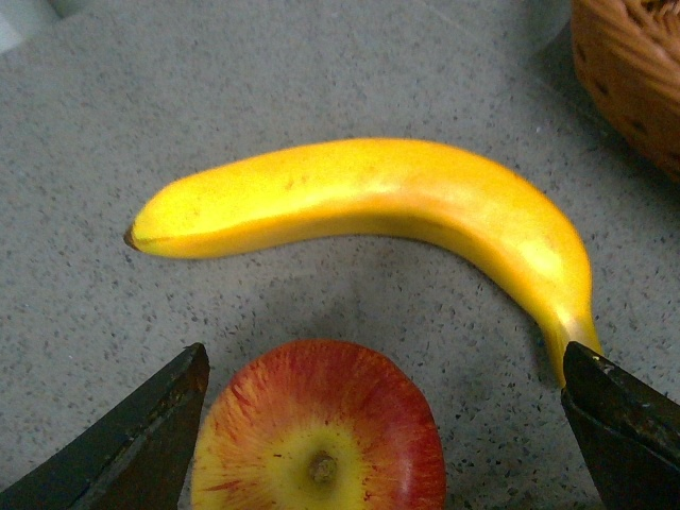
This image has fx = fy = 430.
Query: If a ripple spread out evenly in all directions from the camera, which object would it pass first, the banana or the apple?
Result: The apple.
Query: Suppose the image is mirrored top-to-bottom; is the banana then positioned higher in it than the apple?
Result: No.
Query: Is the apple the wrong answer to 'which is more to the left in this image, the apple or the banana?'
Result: No.
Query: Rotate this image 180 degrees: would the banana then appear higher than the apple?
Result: No.
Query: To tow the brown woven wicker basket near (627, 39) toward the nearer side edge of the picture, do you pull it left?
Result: No.
